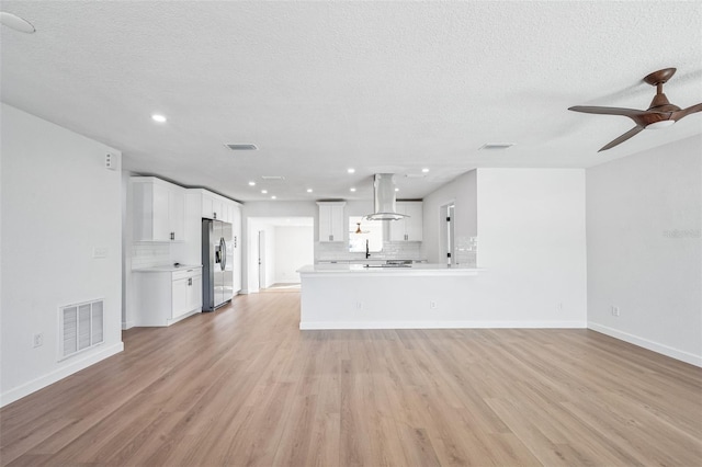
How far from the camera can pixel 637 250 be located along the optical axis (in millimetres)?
3994

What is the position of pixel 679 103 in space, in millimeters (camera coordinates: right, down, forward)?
(2711, -1073, 2598)

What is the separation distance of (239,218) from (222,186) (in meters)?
1.98

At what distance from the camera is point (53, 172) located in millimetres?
2980

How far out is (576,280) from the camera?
191 inches

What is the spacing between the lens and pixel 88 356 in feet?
11.0

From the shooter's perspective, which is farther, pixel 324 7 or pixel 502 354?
pixel 502 354

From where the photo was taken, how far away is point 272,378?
3.04 meters

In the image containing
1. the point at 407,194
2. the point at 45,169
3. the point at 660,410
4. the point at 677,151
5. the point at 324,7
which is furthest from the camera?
the point at 407,194

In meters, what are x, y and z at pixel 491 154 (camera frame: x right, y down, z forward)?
(1.82, -1.03, 4.06)

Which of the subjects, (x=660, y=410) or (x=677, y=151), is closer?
(x=660, y=410)

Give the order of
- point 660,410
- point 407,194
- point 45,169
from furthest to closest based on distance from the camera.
point 407,194
point 45,169
point 660,410

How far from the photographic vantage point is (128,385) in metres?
2.91

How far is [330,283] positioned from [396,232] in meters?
3.49

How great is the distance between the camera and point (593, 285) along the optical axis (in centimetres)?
471

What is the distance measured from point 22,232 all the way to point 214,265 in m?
3.64

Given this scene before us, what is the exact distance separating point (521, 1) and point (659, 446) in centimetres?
276

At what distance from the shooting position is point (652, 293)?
382 cm

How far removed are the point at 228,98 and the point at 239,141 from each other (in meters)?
1.10

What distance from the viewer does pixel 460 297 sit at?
4.90 metres

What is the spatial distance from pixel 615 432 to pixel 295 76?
3.27 metres

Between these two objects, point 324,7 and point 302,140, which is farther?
point 302,140

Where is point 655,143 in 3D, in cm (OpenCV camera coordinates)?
(351, -104, 362)
